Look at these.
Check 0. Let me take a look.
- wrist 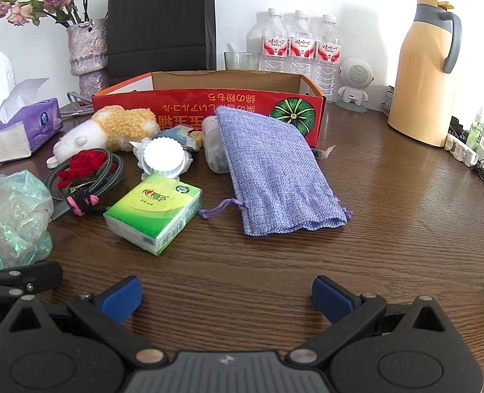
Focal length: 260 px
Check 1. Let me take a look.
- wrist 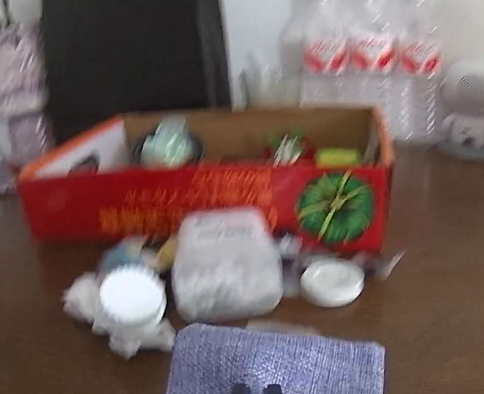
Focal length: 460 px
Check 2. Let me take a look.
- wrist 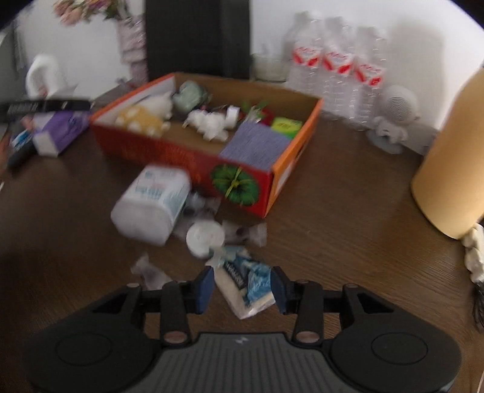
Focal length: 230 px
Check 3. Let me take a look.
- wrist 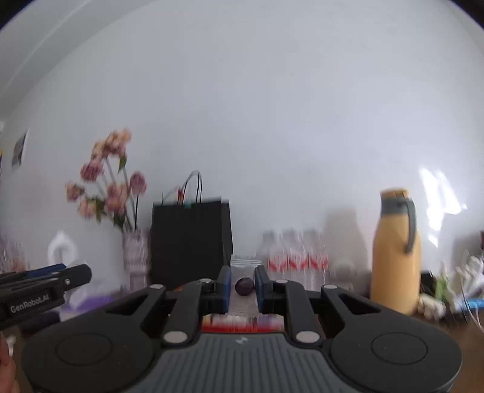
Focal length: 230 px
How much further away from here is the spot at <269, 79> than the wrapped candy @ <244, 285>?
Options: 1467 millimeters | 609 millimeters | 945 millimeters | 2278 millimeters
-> 609 millimeters
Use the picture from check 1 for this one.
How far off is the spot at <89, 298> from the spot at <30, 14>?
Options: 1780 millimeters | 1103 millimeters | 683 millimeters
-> 683 millimeters
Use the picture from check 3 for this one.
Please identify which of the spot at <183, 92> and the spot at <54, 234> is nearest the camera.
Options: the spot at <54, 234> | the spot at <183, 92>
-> the spot at <183, 92>
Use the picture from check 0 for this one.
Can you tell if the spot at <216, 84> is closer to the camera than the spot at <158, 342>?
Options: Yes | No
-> No
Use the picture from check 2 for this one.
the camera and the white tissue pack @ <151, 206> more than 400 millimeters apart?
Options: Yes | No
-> No
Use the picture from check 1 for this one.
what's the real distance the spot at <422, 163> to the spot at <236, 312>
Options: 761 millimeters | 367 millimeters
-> 367 millimeters
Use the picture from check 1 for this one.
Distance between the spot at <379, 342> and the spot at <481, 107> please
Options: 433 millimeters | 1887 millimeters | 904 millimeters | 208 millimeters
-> 433 millimeters
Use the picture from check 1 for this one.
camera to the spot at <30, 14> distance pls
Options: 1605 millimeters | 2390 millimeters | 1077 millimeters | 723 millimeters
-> 723 millimeters
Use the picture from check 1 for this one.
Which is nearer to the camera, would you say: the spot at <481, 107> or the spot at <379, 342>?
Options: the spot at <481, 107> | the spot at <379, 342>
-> the spot at <379, 342>
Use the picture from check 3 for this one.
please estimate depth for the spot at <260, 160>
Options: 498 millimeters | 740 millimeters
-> 740 millimeters
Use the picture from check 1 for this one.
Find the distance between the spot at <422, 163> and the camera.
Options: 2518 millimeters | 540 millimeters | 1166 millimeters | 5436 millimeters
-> 540 millimeters
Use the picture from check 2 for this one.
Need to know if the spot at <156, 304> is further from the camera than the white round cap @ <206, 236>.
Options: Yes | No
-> No
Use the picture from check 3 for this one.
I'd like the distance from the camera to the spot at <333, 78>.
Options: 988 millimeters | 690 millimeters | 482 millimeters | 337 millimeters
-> 690 millimeters
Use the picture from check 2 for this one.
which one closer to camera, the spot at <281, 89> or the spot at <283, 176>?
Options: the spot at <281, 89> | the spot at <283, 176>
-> the spot at <283, 176>
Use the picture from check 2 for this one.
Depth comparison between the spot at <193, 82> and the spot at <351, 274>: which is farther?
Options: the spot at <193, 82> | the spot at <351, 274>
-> the spot at <193, 82>
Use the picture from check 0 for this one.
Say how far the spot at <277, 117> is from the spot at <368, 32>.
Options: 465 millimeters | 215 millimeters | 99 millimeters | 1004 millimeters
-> 465 millimeters
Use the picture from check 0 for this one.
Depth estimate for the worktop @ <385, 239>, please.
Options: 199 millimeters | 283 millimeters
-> 199 millimeters
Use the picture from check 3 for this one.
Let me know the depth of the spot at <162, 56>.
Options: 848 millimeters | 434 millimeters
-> 848 millimeters
